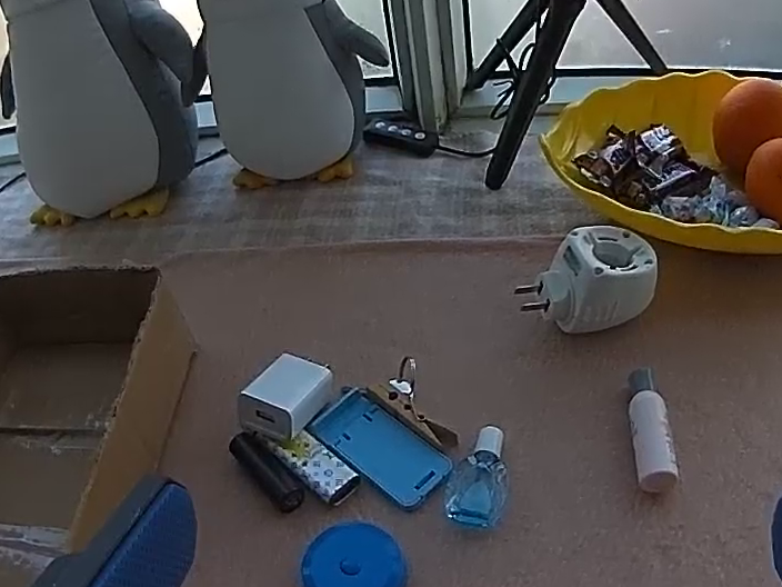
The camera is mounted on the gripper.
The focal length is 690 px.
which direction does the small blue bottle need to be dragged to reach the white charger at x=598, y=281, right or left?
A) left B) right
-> B
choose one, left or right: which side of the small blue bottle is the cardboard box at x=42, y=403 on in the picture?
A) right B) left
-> B
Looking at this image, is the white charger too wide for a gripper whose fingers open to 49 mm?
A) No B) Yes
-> B
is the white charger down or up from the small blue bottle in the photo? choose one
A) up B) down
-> A
